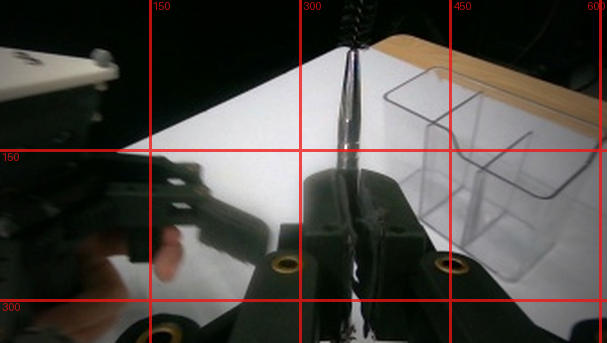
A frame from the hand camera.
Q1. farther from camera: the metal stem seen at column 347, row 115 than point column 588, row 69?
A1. no

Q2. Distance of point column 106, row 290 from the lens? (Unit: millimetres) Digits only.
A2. 198

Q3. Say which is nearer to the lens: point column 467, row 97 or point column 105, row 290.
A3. point column 105, row 290

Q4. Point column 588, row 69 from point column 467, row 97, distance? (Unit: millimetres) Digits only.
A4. 1693

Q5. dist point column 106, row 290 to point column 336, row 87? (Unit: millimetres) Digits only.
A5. 372

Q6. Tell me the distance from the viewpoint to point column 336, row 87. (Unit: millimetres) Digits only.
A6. 498

